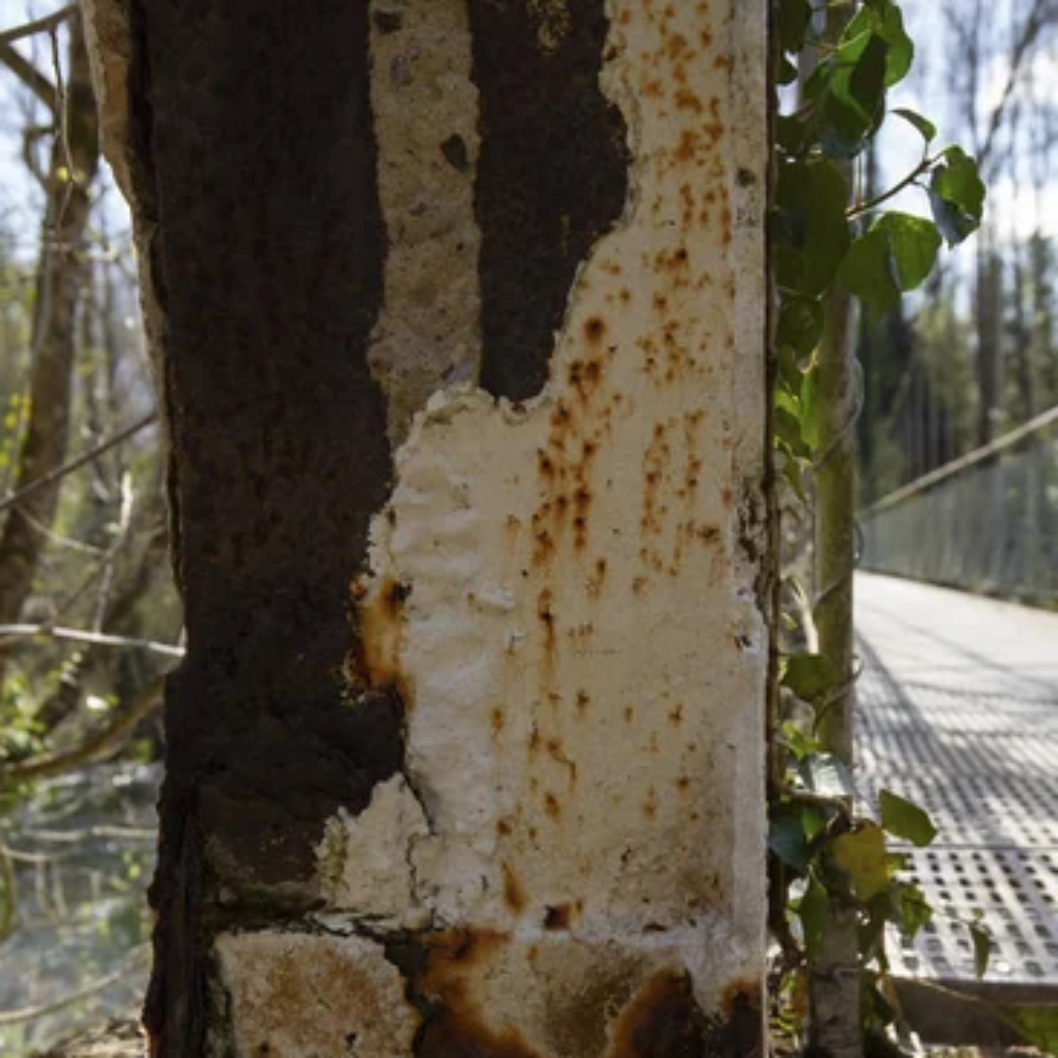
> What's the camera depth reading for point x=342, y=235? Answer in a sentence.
Along the camera's viewing axis, point x=342, y=235 is 59.6 centimetres out.
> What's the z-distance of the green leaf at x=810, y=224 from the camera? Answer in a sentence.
The camera sees the green leaf at x=810, y=224 at a depth of 66.4 centimetres.
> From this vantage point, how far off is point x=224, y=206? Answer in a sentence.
Relative to the camera, point x=224, y=206 sits at a depth of 60.1 centimetres.
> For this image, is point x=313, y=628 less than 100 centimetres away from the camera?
Yep.
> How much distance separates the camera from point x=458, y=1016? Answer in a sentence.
From the viewpoint of this photo, point x=458, y=1016 is 63.0 centimetres away.
